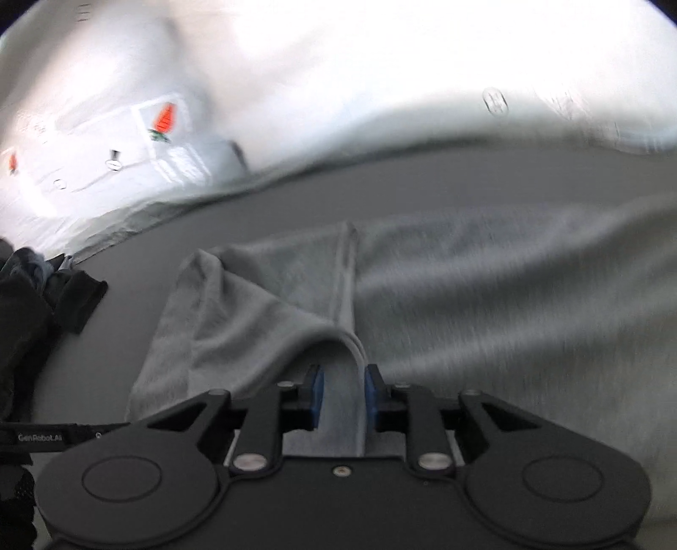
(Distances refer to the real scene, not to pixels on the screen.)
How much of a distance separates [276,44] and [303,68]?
4.3cm

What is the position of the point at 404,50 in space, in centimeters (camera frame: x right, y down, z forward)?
(6.1, -26.0, 25.8)

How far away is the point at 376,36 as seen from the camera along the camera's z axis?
24.6 cm

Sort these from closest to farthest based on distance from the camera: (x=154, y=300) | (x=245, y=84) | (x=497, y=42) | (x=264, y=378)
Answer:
1. (x=264, y=378)
2. (x=497, y=42)
3. (x=245, y=84)
4. (x=154, y=300)

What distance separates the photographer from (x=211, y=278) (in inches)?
10.66

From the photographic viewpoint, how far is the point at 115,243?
54.6 cm

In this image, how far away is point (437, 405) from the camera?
0.280ft

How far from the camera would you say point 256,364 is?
0.20m

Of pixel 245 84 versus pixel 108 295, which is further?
pixel 108 295

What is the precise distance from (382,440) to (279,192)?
14.48 inches

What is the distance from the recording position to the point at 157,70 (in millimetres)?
255

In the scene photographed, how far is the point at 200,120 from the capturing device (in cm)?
33.5

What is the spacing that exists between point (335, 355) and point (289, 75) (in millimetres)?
303

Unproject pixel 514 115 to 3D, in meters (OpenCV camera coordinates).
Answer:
(0.210, -0.226, 0.311)

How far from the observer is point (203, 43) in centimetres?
23.9

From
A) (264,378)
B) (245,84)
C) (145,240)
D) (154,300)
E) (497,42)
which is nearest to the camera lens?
(264,378)

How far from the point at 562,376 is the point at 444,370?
7.3 cm

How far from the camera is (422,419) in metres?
0.08

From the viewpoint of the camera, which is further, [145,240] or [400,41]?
[145,240]

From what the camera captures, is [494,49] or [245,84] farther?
[245,84]

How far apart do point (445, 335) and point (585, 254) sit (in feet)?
0.45

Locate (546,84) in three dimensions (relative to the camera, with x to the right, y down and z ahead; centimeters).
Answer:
(24.3, -25.7, 26.4)

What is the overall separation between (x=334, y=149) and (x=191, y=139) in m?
0.20
